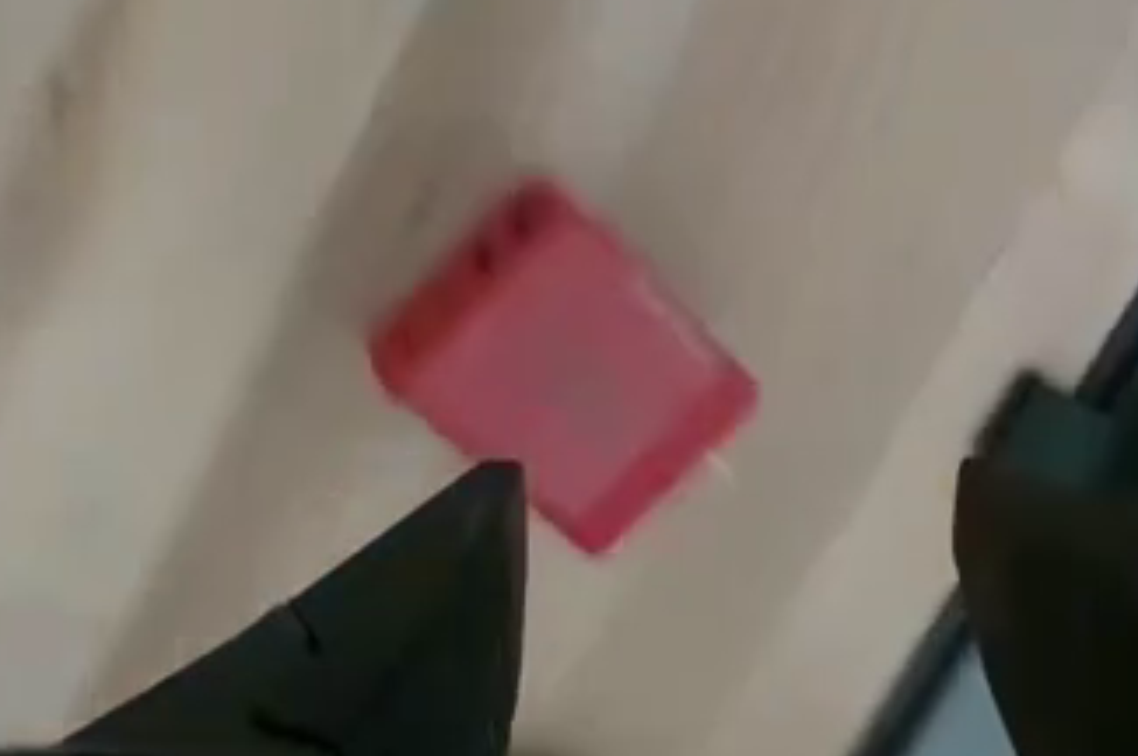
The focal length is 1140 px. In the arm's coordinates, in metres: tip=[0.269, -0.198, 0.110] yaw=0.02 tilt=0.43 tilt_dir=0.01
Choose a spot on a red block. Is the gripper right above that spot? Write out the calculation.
Red block: pixel (547, 358)
Where the gripper would land: (433, 209)
Error right in the image ≈ 0.012 m
Error up in the image ≈ -0.021 m
Image right, in the arm's axes = (cos(yaw), sin(yaw)) = (cos(0.02), sin(0.02)) = (1.000, 0.020)
Image up, in the arm's axes = (-sin(yaw), cos(yaw)) = (-0.020, 1.000)
Move = error right × image right + error up × image up = 0.012 × (1.000, 0.020) + (-0.021) × (-0.020, 1.000) = (0.012, -0.021) m
New position = tip + move = (0.269, -0.198) + (0.012, -0.021) = (0.281, -0.219) m
Distance to move = √(0.012² + (-0.021)²) = 0.024 m
Lined up (within 0.02 m)? 0.024 ≥ 0.02, so no
